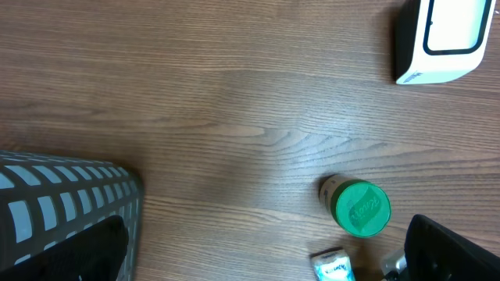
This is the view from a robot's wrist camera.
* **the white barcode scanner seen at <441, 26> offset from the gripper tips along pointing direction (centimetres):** 27
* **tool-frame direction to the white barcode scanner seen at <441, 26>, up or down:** up
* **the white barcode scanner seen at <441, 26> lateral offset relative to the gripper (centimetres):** 23 right
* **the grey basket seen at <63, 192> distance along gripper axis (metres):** 0.09
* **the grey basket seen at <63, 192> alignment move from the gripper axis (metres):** 0.15 left, then 0.05 down
